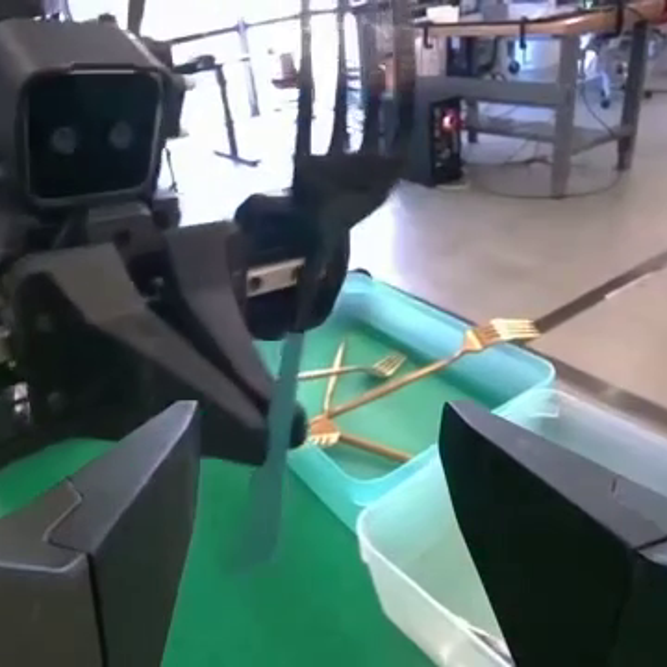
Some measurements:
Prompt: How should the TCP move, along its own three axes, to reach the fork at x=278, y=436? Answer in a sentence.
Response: Move 11 mm left, 16 mm down and 26 mm forward.

